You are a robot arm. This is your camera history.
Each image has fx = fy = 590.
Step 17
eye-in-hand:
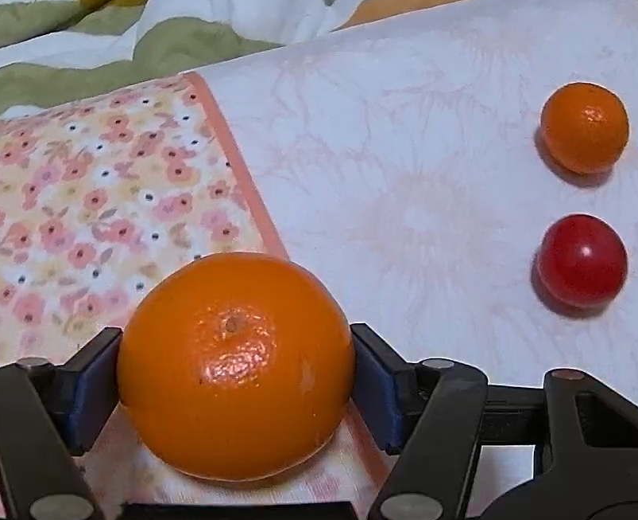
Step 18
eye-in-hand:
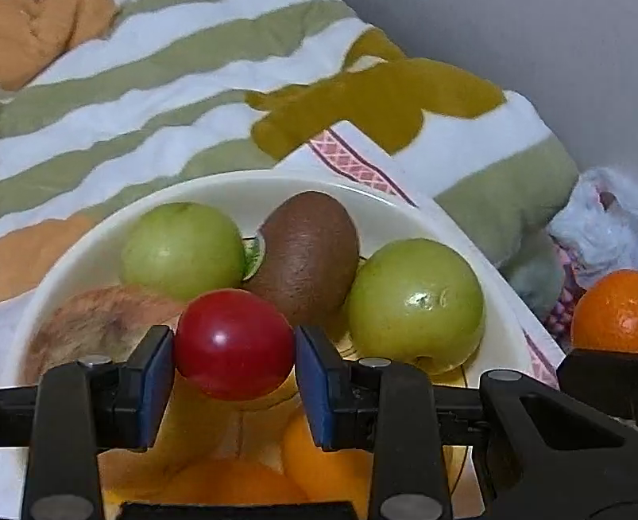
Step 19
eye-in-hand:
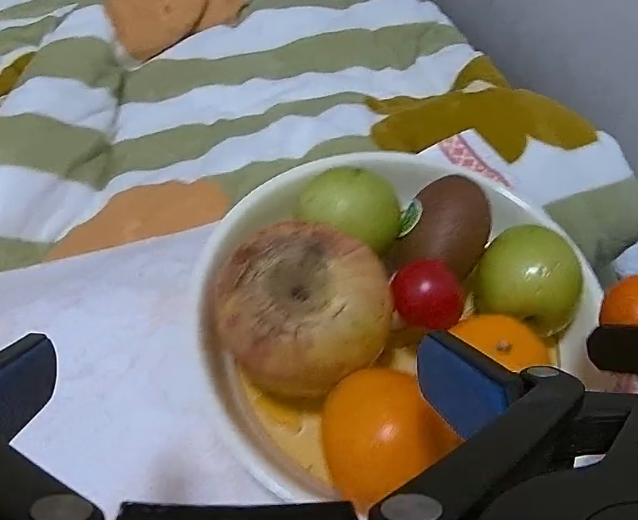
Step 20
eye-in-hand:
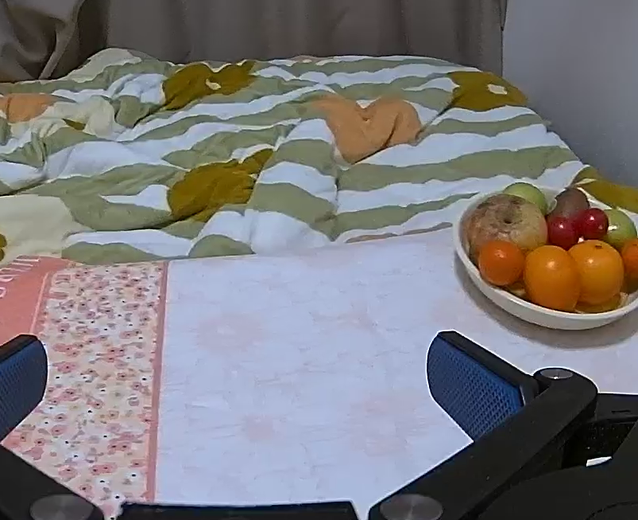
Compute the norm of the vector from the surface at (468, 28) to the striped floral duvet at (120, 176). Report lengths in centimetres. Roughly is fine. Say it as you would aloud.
one hundred twelve centimetres
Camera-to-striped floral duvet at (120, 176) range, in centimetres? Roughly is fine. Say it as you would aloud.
ninety-eight centimetres
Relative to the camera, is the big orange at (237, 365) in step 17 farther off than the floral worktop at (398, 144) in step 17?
no
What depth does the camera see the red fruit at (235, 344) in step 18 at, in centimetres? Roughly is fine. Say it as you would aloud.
fourteen centimetres
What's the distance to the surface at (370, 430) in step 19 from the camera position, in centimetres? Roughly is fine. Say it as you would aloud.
twenty centimetres
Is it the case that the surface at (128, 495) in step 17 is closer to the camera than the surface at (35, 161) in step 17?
yes
